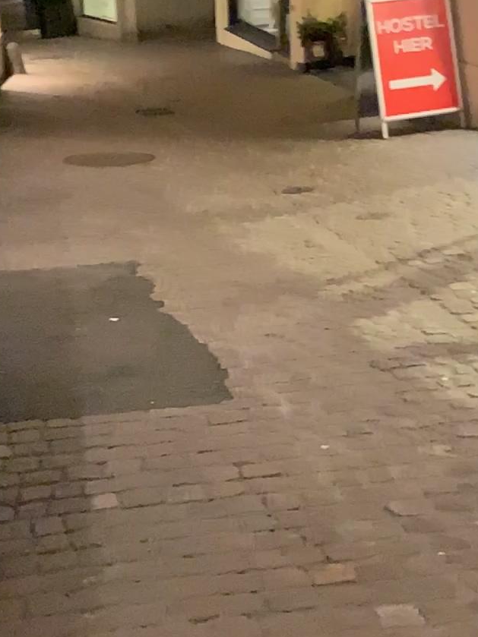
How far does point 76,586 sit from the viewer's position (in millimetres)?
2711

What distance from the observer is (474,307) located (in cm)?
478

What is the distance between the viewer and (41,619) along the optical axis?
2565mm

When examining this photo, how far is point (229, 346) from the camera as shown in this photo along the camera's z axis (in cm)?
441

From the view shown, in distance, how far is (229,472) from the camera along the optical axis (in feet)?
10.9

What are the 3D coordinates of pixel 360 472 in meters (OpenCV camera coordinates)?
(0.33, 0.42, 3.30)

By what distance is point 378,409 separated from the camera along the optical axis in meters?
3.75

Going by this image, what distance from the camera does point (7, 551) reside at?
2.89 metres

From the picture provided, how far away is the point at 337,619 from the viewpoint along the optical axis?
2545 mm

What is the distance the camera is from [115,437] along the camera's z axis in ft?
11.8
